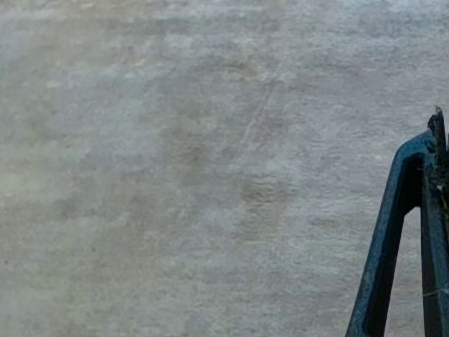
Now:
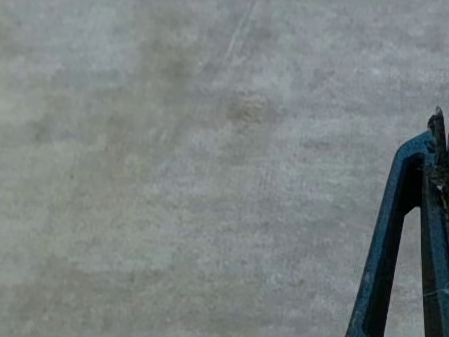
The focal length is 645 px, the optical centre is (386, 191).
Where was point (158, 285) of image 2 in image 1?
out of view
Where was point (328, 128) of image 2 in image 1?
[334, 207]
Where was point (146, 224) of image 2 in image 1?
[162, 294]
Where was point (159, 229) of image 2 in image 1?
[174, 299]
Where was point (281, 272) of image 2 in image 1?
out of view
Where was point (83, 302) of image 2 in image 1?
out of view
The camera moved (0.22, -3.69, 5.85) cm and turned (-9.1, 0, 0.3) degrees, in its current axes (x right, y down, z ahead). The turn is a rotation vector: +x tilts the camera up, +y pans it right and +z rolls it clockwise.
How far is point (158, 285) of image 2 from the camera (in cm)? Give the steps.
Match in image 1: out of view, so can't triangulate
Depth by eye: about 72.0 cm
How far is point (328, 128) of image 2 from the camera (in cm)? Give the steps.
Match in image 1: (334, 207)
Lens distortion: small
Without the rotation = (334, 207) rotated by (9.1, 0, -0.3) degrees = (333, 104)
Disparity in y = 104 - 128 = -24 px
Pixels from centre = 104 - 191 = -87 px
Depth = (focal length * move down - pixels from centre * move ahead) / disparity = (645 * (-3.69) - (-87) * 5.85) / (-24) = (-2380.05 - (-508.95)) / (-24) = -1871.1 / (-24) = 78.0 cm
